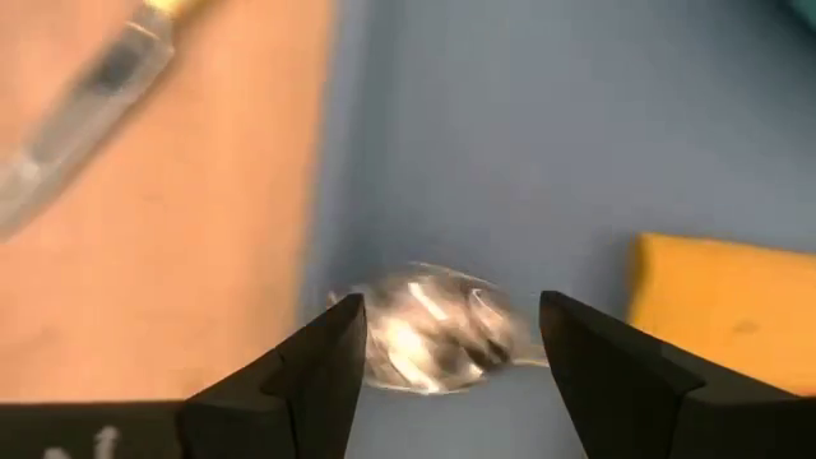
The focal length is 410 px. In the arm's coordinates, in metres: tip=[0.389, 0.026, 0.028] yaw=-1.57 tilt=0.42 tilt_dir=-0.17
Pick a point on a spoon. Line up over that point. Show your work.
Spoon: at (427, 343)
Spot straight below the gripper: (433, 294)
Gap right in the picture ≈ -0.003 m
Gap up in the picture ≈ -0.013 m
Picture right, in the arm's axes = (cos(yaw), sin(yaw)) = (cos(-1.57), sin(-1.57)) = (0.001, -1.000)
Picture up, in the arm's axes = (-sin(yaw), cos(yaw)) = (1.000, 0.001)
Move = gap right × picture right + gap up × picture up = -0.003 × (0.001, -1.000) + (-0.013) × (1.000, 0.001) = (-0.013, 0.003) m
Goal = tip + move = (0.389, 0.026) + (-0.013, 0.003) = (0.376, 0.029) m
Length of the move = √((-0.013)² + 0.003²) = 0.013 m
Already lined up (within 0.02 m)? 0.013 < 0.02, so yes
